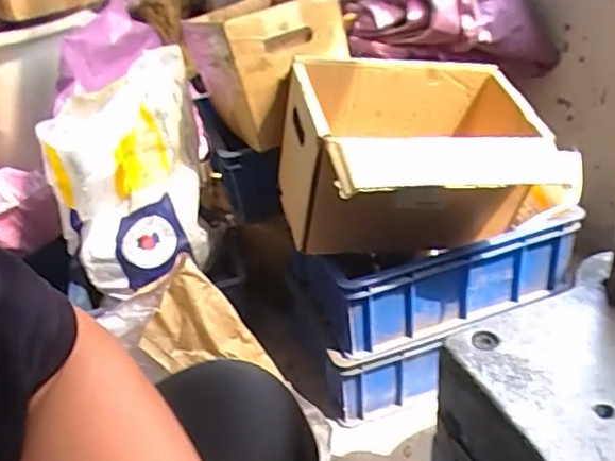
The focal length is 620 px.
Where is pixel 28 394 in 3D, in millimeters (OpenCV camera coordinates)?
(-140, 82, 317)

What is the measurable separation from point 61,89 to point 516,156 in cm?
85.5

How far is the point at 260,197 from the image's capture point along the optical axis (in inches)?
40.19

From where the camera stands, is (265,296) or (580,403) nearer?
(580,403)

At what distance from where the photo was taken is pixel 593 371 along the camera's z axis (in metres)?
0.472

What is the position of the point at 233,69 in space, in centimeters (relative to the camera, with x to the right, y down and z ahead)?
(-11.0, -23.9, 93.1)

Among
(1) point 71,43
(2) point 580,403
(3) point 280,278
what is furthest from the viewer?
(1) point 71,43

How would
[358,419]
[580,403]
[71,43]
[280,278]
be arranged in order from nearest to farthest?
1. [580,403]
2. [358,419]
3. [280,278]
4. [71,43]

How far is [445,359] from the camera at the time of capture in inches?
20.05

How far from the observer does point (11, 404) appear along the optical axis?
1.020ft

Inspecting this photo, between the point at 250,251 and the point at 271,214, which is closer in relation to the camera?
the point at 271,214

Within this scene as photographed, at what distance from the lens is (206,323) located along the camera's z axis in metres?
0.806

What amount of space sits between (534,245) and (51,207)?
2.549 feet

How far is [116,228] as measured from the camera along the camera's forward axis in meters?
1.054

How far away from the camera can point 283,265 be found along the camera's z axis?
3.611ft

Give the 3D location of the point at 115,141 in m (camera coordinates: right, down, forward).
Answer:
(-0.290, -0.134, 0.950)

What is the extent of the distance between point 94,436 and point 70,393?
26 millimetres

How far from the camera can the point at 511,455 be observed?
45.6 cm

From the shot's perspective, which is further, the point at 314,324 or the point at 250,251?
the point at 250,251

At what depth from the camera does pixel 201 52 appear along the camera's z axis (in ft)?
3.419

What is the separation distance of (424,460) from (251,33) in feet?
2.206

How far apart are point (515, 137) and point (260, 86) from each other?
0.382 m

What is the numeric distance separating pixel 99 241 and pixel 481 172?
24.82 inches
